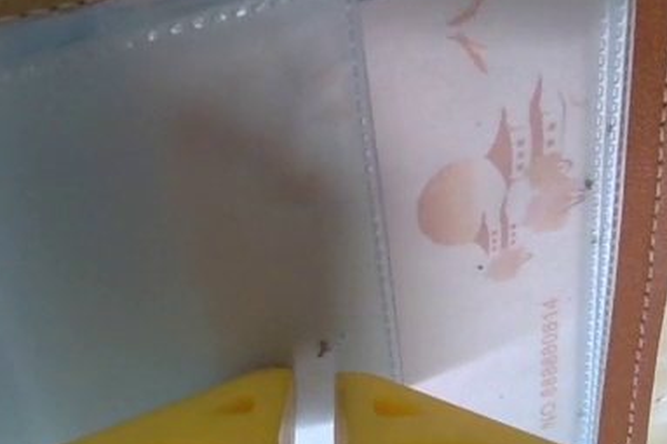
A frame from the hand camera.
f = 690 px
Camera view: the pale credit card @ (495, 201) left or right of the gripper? Right.
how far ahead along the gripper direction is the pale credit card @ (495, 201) 12 millimetres.
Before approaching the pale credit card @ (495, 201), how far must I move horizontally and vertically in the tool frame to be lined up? 25 millimetres right, 25 millimetres up.
